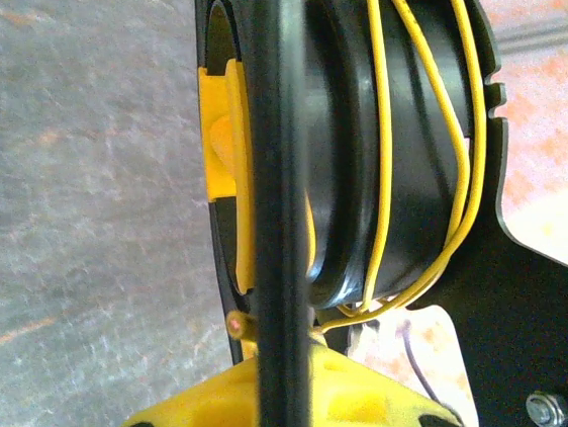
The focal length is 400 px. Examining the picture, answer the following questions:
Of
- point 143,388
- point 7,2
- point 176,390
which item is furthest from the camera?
point 176,390

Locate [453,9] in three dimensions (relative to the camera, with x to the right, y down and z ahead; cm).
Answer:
(4.4, -5.3, 10.4)

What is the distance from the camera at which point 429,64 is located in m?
0.098

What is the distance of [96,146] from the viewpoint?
40.6 centimetres

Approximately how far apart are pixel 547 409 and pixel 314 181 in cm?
7.4

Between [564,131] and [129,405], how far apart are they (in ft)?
2.562

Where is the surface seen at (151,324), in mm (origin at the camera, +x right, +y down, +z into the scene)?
(-155, 130, 464)

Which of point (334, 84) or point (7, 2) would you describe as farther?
point (7, 2)

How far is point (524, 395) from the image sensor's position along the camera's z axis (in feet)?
0.311

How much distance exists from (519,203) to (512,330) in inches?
27.51

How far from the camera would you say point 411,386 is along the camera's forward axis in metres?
0.750

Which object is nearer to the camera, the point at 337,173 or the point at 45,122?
the point at 337,173

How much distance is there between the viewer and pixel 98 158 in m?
0.408

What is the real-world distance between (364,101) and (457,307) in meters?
0.067

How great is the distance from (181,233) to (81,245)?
12.9 cm

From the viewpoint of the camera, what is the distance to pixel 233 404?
0.225ft

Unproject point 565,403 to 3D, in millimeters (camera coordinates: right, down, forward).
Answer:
(62, 42, 85)

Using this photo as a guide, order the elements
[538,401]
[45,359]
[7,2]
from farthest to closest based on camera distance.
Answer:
[45,359], [7,2], [538,401]

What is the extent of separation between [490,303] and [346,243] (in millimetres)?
43

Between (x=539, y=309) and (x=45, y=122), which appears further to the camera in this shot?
(x=45, y=122)

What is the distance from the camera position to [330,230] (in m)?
0.105

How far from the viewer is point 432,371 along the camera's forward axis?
0.738 m

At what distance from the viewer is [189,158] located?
51.1 centimetres
